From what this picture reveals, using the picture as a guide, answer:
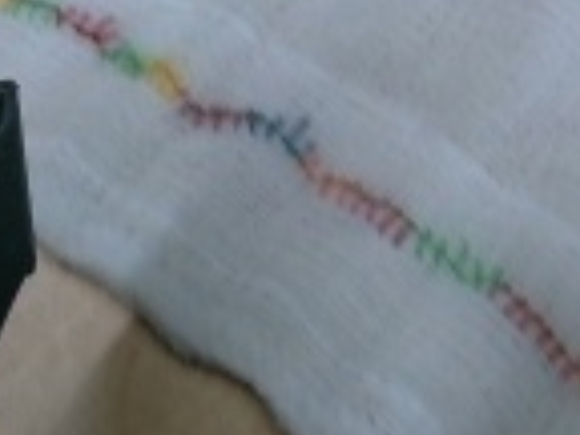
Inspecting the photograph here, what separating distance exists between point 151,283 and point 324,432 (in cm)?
3.1

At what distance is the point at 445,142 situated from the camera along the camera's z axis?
12.9 cm

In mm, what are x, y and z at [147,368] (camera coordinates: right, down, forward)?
(-19, 20, 119)

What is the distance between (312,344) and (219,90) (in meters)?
0.041

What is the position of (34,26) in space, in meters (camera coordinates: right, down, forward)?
(-0.041, -0.031, 0.138)

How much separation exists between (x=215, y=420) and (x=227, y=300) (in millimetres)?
16

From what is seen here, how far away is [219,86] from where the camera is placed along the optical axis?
133mm

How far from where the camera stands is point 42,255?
0.409 ft

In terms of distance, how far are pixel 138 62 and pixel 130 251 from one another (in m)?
0.031

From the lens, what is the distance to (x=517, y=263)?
122 mm

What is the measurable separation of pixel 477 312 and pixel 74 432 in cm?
5.6

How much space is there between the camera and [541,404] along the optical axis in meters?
0.116

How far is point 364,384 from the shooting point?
11.7 cm

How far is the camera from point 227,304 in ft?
0.398

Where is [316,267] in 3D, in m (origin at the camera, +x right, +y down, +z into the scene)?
(0.004, 0.007, 0.123)

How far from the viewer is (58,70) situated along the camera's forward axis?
0.135 metres

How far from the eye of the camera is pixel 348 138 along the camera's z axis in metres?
0.130

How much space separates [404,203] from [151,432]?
4.7cm
